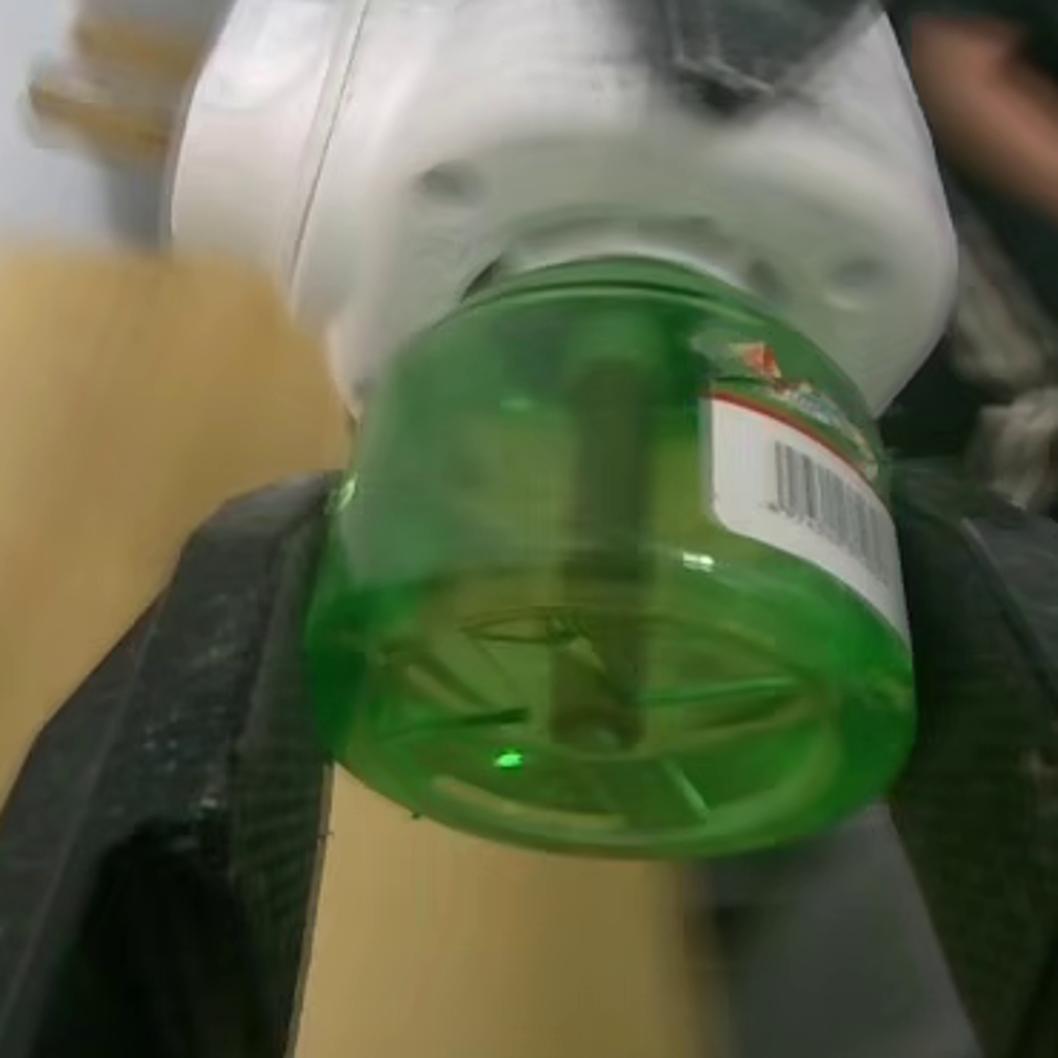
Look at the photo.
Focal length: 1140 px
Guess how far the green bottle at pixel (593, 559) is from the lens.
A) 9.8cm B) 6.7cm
B
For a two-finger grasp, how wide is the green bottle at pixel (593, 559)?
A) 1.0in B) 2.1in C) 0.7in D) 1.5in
D
